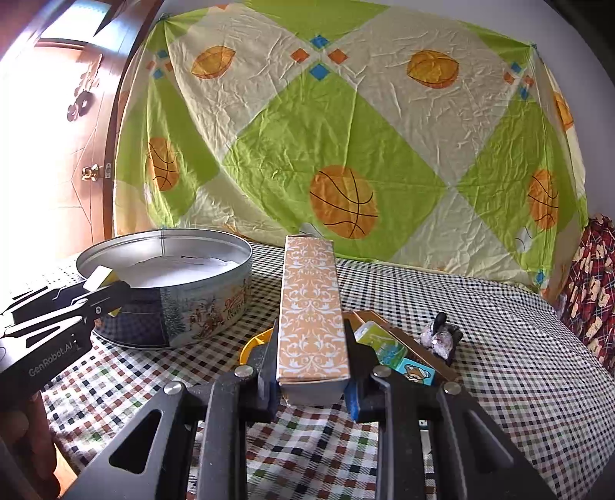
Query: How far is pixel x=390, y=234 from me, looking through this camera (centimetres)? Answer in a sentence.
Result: Pixel x=390, y=234 is at a depth of 50.9 centimetres.
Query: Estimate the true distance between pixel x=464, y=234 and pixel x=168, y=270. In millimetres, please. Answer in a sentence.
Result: The straight-line distance between pixel x=464, y=234 and pixel x=168, y=270 is 620 millimetres.
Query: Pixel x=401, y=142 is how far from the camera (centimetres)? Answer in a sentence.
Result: The range from the camera to pixel x=401, y=142 is 43.2 centimetres.
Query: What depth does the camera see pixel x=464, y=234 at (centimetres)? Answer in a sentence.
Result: The estimated depth of pixel x=464, y=234 from the camera is 46.6 centimetres.
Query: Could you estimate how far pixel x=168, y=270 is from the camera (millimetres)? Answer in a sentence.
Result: Seen from the camera, pixel x=168, y=270 lies at a depth of 355 millimetres.
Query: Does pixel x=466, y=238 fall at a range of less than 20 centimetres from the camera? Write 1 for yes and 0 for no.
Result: 0
